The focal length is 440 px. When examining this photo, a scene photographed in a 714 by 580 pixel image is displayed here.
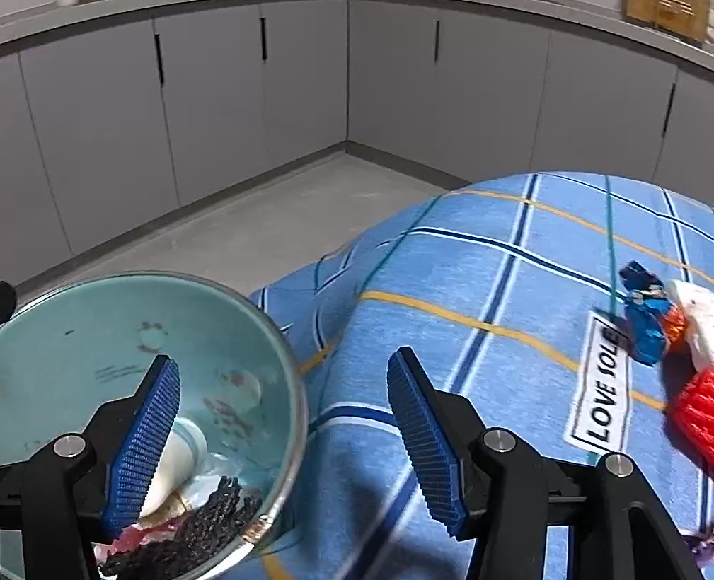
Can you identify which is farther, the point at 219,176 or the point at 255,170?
the point at 255,170

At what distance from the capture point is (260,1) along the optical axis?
116.2 cm

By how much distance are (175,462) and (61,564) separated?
267mm

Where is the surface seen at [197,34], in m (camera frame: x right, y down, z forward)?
(-0.442, -0.747, 1.056)

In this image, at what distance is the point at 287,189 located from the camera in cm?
162.6

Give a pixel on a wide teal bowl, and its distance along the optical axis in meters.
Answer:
[59,345], 0.260 meters

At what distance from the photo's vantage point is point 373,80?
1.60 meters

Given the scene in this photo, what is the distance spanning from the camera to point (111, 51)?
880 mm

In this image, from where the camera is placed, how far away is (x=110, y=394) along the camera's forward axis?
1.007 ft

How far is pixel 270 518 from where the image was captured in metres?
0.16

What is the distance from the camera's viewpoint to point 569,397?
0.647 feet

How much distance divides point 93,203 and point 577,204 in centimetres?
119.9

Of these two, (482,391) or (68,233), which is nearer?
(482,391)

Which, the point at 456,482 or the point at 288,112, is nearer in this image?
the point at 456,482

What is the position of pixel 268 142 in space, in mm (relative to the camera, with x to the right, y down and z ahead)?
(-314, -537, 1506)

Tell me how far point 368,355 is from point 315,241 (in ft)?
3.91

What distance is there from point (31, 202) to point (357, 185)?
1.17 m

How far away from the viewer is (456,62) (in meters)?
1.35

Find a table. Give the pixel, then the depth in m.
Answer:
[533,324], 0.233 m
